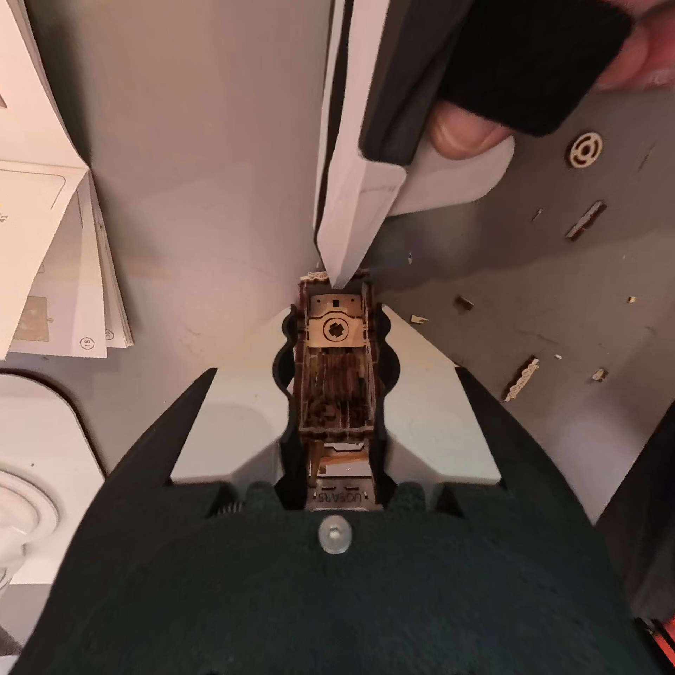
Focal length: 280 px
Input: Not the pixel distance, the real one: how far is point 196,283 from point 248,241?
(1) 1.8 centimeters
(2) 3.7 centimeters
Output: 2
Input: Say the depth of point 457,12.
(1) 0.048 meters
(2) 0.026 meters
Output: 1
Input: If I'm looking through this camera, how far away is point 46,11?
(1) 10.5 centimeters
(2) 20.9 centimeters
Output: 1
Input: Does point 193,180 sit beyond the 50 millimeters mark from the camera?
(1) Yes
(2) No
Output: 1
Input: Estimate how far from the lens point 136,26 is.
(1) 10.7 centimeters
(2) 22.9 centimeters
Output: 1
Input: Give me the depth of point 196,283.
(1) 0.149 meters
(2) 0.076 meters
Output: 1
